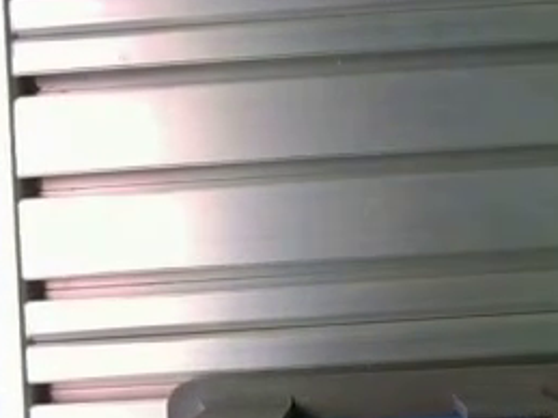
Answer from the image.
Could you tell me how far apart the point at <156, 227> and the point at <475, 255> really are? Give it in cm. Roughly 12.3 cm.
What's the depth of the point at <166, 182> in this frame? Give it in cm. Roughly 33.6 cm.
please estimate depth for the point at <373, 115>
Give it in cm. Roughly 32.9 cm.
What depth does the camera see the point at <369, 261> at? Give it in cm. Roughly 32.5 cm.
